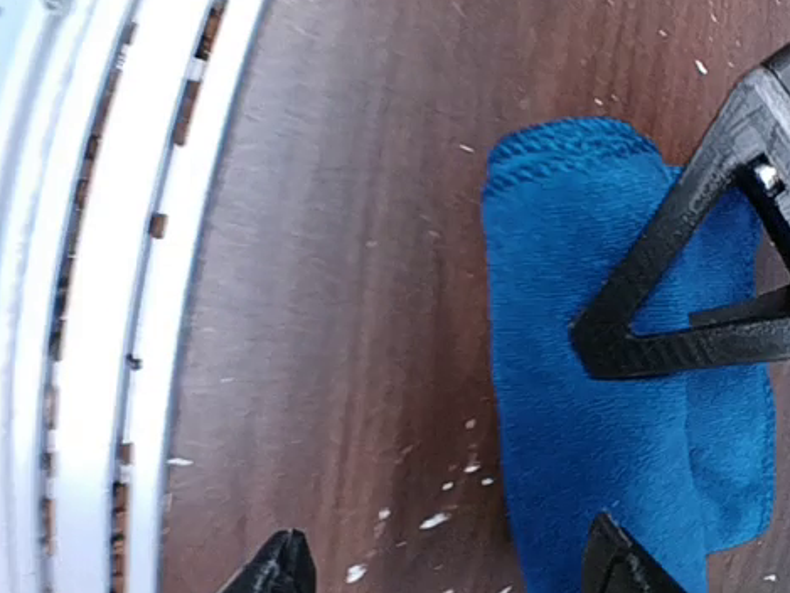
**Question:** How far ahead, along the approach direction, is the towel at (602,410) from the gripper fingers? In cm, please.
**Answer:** Approximately 4.7cm

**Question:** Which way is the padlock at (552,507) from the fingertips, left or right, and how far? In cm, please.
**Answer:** This photo doesn't show any padlock.

